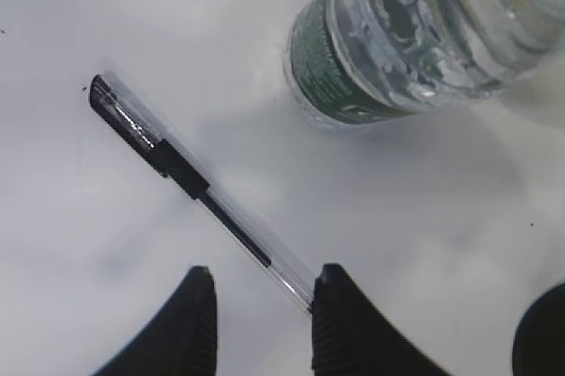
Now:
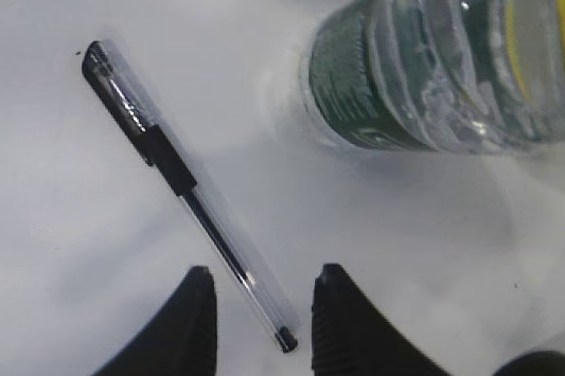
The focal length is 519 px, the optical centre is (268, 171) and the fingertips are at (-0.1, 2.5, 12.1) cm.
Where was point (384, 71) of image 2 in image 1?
[347, 52]
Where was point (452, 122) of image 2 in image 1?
[414, 84]
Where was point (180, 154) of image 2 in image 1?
[190, 162]
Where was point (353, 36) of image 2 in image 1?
[318, 26]
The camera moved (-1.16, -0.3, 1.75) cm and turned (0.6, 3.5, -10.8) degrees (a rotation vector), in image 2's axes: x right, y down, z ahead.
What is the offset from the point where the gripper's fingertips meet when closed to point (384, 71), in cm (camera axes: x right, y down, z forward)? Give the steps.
In image 1: (347, 52)
Lens distortion: small
Without the rotation = (347, 52) rotated by (-0.6, -3.5, 10.8) degrees = (335, 72)
Disparity in x = 335 - 384 = -49 px
Pixels from centre = 335 - 268 = 67 px
Depth = (focal length * move right - pixels from centre * move ahead) / disparity = (519 * (-1.16) - 67 * 1.75) / (-49) = (-602.04 - 117.25) / (-49) = -719.29 / (-49) = 14.7 cm
Right of the camera = (x - centre x) * depth / focal length = (384 - 268) * 14.7 / 519 = 3.3 cm
Down from the camera = (y - centre y) * depth / focal length = (71 - 171) * 14.7 / 519 = -2.8 cm
From the fingertips = (right, down, depth) - fingertips = (3.3, -2.8, 14.7) - (-0.1, 2.5, 12.1) = (3.4, -5.3, 2.6) cm
Would the fingertips close on that exact spot? no
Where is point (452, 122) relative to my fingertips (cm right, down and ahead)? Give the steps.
In image 1: (414, 84)
Lens distortion: small
Without the rotation = (414, 84) rotated by (-0.6, -3.5, 10.8) degrees = (393, 116)
Disparity in x = 393 - 452 = -59 px
Pixels from centre = 393 - 268 = 125 px
Depth = (focal length * move right - pixels from centre * move ahead) / disparity = (519 * (-1.16) - 125 * 1.75) / (-59) = (-602.04 - 218.75) / (-59) = -820.79 / (-59) = 13.9 cm
Right of the camera = (x - centre x) * depth / focal length = (452 - 268) * 13.9 / 519 = 4.9 cm
Down from the camera = (y - centre y) * depth / focal length = (122 - 171) * 13.9 / 519 = -1.3 cm
From the fingertips = (right, down, depth) - fingertips = (4.9, -1.3, 13.9) - (-0.1, 2.5, 12.1) = (5.0, -3.8, 1.8) cm
Would the fingertips close on that exact spot? no
